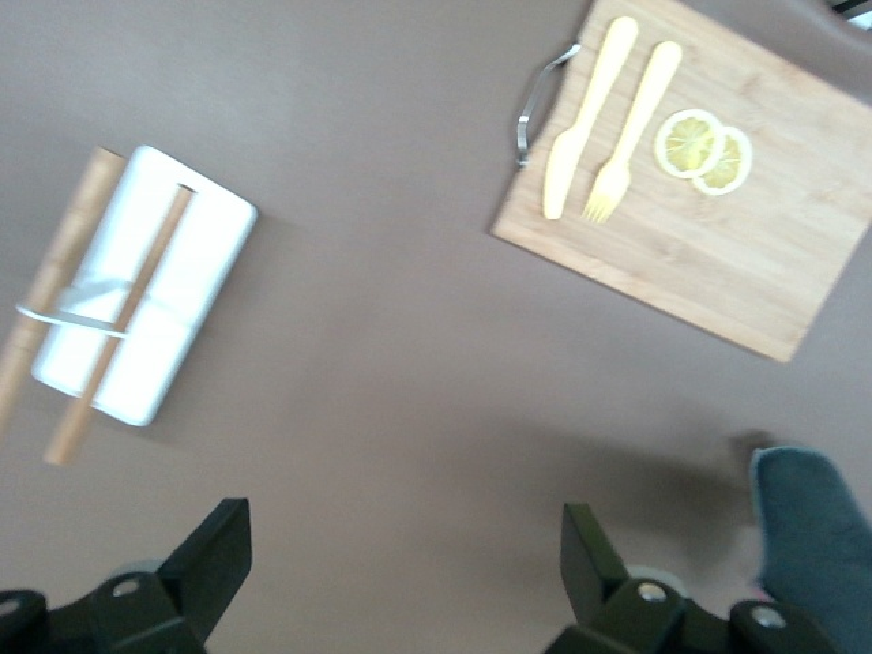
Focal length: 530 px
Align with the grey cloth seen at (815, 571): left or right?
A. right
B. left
A

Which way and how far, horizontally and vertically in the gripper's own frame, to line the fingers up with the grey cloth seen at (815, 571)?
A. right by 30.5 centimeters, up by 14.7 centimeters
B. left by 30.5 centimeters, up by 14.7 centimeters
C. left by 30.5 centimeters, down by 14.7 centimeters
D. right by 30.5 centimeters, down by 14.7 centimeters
D

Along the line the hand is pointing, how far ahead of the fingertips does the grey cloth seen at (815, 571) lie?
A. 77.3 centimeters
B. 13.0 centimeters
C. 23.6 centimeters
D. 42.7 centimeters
C

